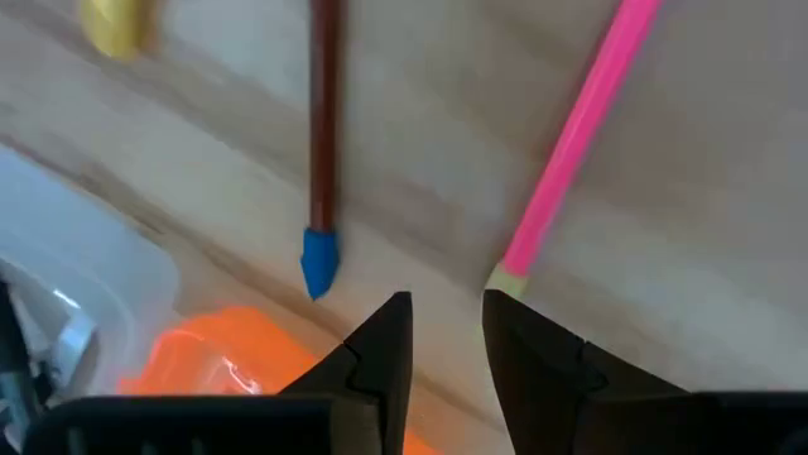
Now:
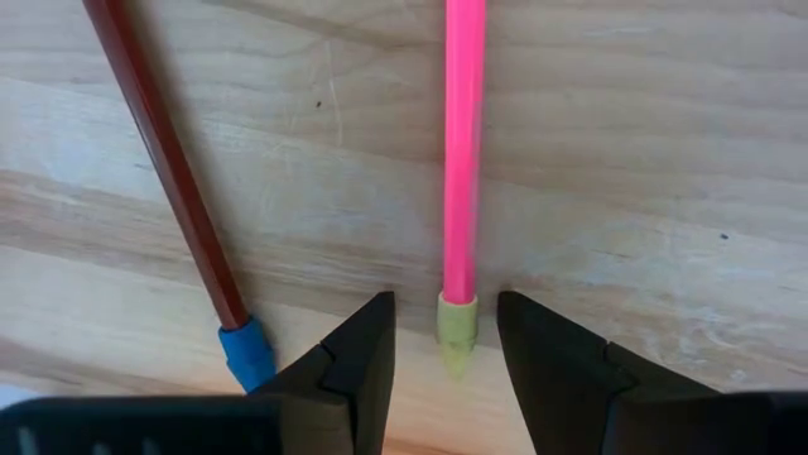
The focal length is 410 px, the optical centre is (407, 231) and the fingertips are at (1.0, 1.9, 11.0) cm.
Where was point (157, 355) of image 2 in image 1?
[242, 231]
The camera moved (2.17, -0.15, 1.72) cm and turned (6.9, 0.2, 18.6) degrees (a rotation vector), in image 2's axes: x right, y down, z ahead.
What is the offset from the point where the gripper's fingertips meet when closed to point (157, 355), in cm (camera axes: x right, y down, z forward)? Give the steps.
In image 1: (242, 231)
Lens distortion: small
With the camera's turn undone = (242, 231) rotated by (-6.9, -0.2, -18.6) degrees = (255, 334)
Disparity in x = 255 - 157 = 98 px
Pixels from centre = 255 - 407 = -152 px
Depth = (focal length * move right - pixels from centre * move ahead) / disparity = (410 * 2.17 - (-152) * 1.72) / 98 = (889.7 - (-261.44)) / 98 = 1151.14 / 98 = 11.7 cm
Right of the camera = (x - centre x) * depth / focal length = (157 - 407) * 11.7 / 410 = -7.1 cm
Down from the camera = (y - centre y) * depth / focal length = (355 - 231) * 11.7 / 410 = 3.5 cm
Offset = (right, down, depth) - fingertips = (-7.1, 3.5, 11.7) - (1.0, 1.9, 11.0) = (-8.1, 1.6, 0.7) cm
Would the fingertips close on that exact spot? no
